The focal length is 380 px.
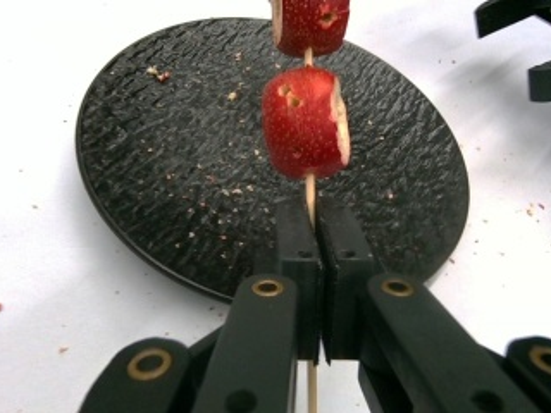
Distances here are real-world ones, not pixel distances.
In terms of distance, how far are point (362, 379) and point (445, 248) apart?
0.390ft

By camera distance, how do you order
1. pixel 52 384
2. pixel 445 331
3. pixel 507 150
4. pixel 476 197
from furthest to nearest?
pixel 507 150
pixel 476 197
pixel 52 384
pixel 445 331

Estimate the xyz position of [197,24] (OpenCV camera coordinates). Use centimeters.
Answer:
(-5.1, -11.8, 24.2)

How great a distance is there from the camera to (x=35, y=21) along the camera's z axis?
0.25 metres

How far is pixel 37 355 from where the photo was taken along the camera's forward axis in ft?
0.46

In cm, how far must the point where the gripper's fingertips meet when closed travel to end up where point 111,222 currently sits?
8.3

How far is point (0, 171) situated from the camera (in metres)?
0.18

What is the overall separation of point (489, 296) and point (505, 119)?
0.542 feet

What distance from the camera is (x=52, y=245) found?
0.537 ft

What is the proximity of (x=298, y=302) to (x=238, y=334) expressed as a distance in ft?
0.05

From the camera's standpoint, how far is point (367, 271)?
7.7 centimetres

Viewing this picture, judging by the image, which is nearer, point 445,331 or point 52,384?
point 445,331

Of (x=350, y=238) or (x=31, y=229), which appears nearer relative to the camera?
(x=350, y=238)

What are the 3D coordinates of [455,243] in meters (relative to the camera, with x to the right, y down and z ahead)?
(0.087, 0.018, 0.180)

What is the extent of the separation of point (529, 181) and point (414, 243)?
0.436 ft

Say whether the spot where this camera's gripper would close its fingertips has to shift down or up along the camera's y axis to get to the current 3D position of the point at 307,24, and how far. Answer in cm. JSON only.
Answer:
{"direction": "up", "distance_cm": 5.6}

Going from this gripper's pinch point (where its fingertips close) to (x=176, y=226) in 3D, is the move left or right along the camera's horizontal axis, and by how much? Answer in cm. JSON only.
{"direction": "left", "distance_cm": 5.2}

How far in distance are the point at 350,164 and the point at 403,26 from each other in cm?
20.7

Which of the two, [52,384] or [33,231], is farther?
[33,231]

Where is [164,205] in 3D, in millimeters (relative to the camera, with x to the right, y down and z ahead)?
(-50, 0, 168)

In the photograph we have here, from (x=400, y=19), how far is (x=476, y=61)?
0.08 meters

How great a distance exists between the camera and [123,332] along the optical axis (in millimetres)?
149

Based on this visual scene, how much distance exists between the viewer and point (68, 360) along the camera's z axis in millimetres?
140

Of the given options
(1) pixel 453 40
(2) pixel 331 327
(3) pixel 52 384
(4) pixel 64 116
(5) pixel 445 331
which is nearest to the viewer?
(5) pixel 445 331

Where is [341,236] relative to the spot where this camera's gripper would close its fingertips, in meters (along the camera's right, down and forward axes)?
(0.006, -0.001, -0.029)

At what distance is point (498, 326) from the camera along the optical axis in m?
0.18

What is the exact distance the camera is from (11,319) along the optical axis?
0.472ft
